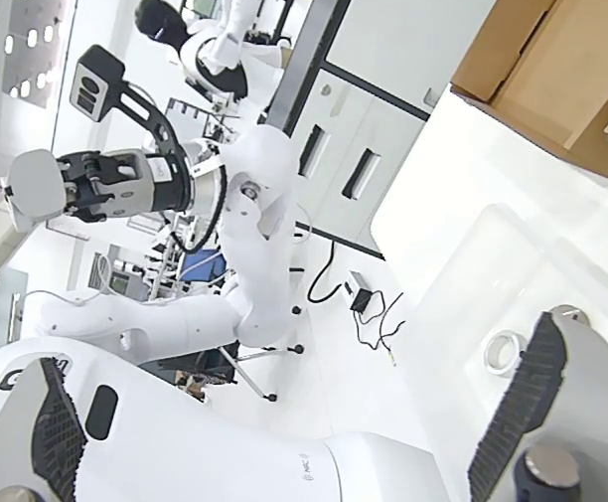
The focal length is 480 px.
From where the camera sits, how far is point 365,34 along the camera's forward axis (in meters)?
1.035

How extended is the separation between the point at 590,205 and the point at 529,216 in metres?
0.082

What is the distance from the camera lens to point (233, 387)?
4131 mm

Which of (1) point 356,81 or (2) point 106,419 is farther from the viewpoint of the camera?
(1) point 356,81

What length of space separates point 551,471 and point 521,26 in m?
0.740

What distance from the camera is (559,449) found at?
0.070 metres

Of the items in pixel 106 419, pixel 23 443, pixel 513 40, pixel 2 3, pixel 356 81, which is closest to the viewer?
pixel 23 443

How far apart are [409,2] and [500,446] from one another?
109.4 cm

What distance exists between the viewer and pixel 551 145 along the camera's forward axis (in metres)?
0.509

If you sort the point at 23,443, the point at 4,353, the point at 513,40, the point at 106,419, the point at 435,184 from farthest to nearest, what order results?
the point at 435,184
the point at 513,40
the point at 4,353
the point at 106,419
the point at 23,443

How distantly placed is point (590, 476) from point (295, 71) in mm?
1188

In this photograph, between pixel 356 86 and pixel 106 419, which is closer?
pixel 106 419

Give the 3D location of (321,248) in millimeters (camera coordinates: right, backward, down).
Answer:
(83, -3807, -7)

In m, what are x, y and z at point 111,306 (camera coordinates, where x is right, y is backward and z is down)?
(-0.248, -0.596, 0.071)

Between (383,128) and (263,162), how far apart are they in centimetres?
67.2

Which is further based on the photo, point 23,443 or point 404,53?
point 404,53

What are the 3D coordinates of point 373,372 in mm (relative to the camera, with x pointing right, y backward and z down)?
(330, -2466, 644)

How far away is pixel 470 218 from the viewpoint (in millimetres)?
665

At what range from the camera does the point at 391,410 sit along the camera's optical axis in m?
2.165

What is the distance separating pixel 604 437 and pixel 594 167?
44.7 cm

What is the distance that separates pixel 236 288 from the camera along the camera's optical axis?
0.650m

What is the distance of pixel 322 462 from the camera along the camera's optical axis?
1.681 feet

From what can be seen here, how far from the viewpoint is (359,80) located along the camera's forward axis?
42.28 inches
